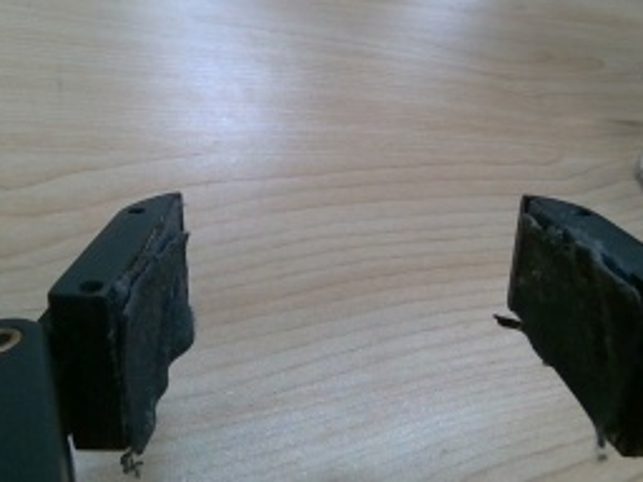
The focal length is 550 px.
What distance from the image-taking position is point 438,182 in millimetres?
209

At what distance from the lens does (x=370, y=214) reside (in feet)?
0.608

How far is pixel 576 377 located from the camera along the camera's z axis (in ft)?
0.280

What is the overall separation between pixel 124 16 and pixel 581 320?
21.2 centimetres

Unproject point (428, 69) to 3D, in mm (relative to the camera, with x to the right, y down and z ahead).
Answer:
(53, -85, 270)

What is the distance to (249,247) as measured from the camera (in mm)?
160

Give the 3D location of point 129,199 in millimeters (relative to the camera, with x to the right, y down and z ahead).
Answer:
(-57, -12, 158)

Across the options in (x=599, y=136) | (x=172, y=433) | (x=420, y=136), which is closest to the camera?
(x=172, y=433)

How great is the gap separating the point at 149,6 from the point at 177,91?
0.203ft

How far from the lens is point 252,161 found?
7.29 inches

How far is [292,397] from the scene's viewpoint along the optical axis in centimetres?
13.3

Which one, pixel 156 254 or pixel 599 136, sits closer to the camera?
pixel 156 254

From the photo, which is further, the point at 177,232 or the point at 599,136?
the point at 599,136

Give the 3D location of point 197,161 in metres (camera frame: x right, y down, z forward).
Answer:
(-0.041, -0.026, 0.177)

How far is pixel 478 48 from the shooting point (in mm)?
303

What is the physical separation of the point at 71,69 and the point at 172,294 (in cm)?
13.7

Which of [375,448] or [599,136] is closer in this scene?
[375,448]

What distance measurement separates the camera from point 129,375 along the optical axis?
2.79 inches

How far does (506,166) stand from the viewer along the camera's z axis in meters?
0.230

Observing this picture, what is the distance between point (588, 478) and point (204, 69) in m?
0.186

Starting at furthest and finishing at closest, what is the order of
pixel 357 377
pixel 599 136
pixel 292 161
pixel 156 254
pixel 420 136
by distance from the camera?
pixel 599 136
pixel 420 136
pixel 292 161
pixel 357 377
pixel 156 254

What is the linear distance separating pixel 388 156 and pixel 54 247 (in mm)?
124

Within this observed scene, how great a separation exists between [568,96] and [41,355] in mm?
300
